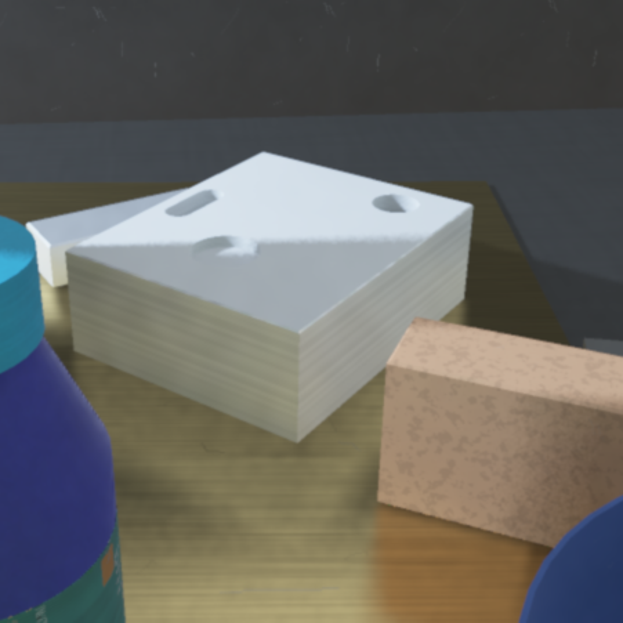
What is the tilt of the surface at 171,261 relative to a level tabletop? 0°
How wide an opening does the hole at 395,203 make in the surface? 1.6 cm
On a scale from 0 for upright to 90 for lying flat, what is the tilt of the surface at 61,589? 2°
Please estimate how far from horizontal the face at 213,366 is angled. 90°
